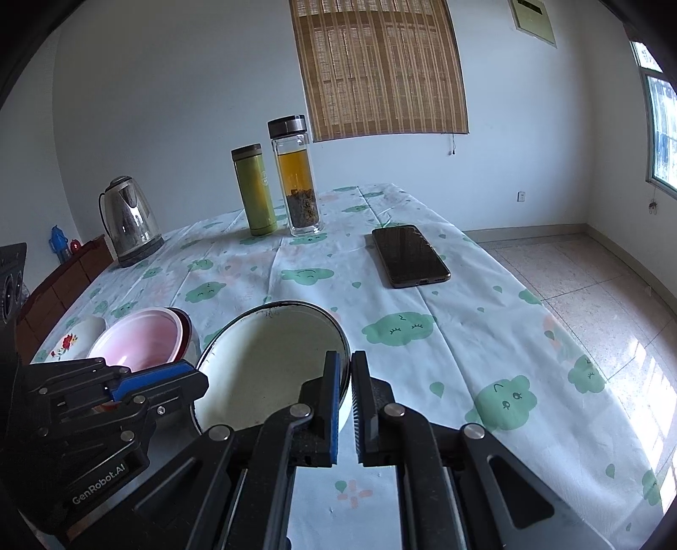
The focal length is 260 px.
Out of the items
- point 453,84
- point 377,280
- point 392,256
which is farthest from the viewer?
point 453,84

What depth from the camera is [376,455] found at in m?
0.067

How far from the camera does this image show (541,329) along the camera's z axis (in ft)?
0.661

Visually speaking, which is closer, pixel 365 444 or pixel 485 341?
pixel 365 444

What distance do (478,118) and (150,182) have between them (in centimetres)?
259.9

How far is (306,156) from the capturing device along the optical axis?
401 mm

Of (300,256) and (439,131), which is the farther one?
(439,131)

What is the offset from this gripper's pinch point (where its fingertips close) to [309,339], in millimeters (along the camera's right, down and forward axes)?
(-22, -6, 34)

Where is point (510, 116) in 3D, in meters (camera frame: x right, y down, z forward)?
(1.384, -1.424, 1.420)

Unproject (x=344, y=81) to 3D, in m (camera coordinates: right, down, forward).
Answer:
(0.022, -1.429, 1.349)

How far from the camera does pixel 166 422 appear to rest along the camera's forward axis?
17.0cm

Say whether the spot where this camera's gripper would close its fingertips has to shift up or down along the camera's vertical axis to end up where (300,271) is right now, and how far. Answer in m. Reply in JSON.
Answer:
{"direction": "up", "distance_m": 0.064}

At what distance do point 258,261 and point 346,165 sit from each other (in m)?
1.536

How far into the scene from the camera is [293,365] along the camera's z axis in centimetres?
16.4

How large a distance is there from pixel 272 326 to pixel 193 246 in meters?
0.481

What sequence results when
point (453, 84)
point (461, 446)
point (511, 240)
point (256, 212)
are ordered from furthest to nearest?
point (511, 240), point (453, 84), point (256, 212), point (461, 446)

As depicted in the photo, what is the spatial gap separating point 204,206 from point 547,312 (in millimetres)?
2048

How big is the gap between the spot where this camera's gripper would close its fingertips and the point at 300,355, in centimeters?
4.5

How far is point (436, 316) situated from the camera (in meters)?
0.247

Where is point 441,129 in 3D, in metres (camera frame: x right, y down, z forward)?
(0.735, -1.183, 1.531)

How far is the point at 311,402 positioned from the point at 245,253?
1.332 ft

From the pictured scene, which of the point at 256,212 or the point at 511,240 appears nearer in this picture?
the point at 256,212

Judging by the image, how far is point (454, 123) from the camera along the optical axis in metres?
1.496

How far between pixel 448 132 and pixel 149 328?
205.0 centimetres

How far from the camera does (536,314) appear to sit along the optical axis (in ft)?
0.718

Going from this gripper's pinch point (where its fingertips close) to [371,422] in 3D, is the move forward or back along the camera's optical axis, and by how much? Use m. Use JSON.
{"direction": "back", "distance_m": 0.055}

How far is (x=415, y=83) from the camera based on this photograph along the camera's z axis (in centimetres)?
134.1
